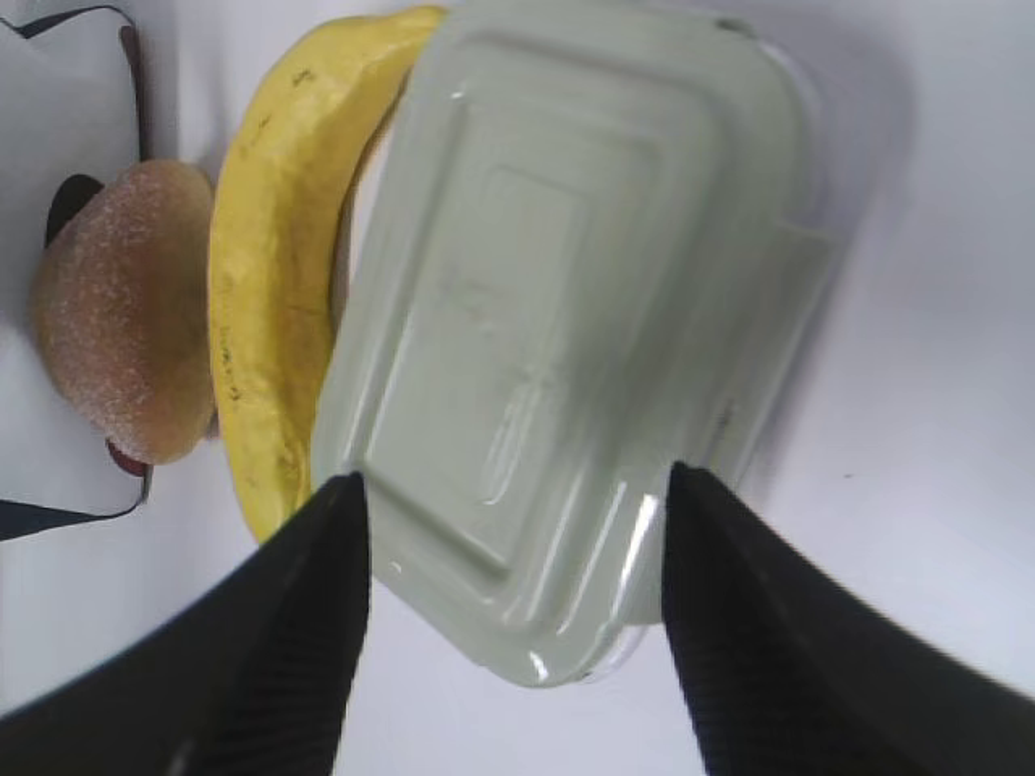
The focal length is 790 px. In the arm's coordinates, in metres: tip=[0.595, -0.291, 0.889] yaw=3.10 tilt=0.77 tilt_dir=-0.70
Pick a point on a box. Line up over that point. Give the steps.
Box: at (566, 324)
Spot straight below the gripper: (644, 488)
Gap right in the picture: about -0.015 m
Gap up in the picture: about 0.033 m
Picture right, in the arm's axes = (cos(yaw), sin(yaw)) = (cos(3.10), sin(3.10)) = (-0.999, 0.042)
Picture up, in the arm's axes = (-sin(yaw), cos(yaw)) = (-0.042, -0.999)
Move = gap right * picture right + gap up * picture up = -0.015 * (-0.999, 0.042) + 0.033 * (-0.042, -0.999) = (0.014, -0.034) m
Goal = tip + move = (0.595, -0.291) + (0.014, -0.034) = (0.609, -0.325) m
Length of the move = sqrt(0.014^2 + (-0.034)^2) = 0.037 m
Lined up already (within 0.02 m)? 0.037 >= 0.02, so no
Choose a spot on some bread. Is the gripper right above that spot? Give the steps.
Bread: at (122, 307)
Spot straight below the gripper: (644, 488)
Gap right in the picture: about -0.207 m
Gap up in the picture: about 0.045 m
Picture right, in the arm's axes = (cos(yaw), sin(yaw)) = (cos(3.10), sin(3.10)) = (-0.999, 0.042)
Picture up, in the arm's axes = (-sin(yaw), cos(yaw)) = (-0.042, -0.999)
Move = gap right * picture right + gap up * picture up = -0.207 * (-0.999, 0.042) + 0.045 * (-0.042, -0.999) = (0.205, -0.054) m
Goal = tip + move = (0.595, -0.291) + (0.205, -0.054) = (0.800, -0.345) m
Length of the move = sqrt(0.205^2 + (-0.054)^2) = 0.212 m
Lined up (within 0.02 m)? 0.212 >= 0.02, so no
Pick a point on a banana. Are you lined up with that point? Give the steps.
Banana: at (274, 291)
Spot straight below the gripper: (644, 488)
Gap right in the picture: about -0.152 m
Gap up in the picture: about 0.050 m
Picture right, in the arm's axes = (cos(yaw), sin(yaw)) = (cos(3.10), sin(3.10)) = (-0.999, 0.042)
Picture up, in the arm's axes = (-sin(yaw), cos(yaw)) = (-0.042, -0.999)
Move = gap right * picture right + gap up * picture up = -0.152 * (-0.999, 0.042) + 0.050 * (-0.042, -0.999) = (0.150, -0.056) m
Goal = tip + move = (0.595, -0.291) + (0.150, -0.056) = (0.745, -0.347) m
Length of the move = sqrt(0.150^2 + (-0.056)^2) = 0.160 m
Lined up (within 0.02 m)? 0.160 >= 0.02, so no
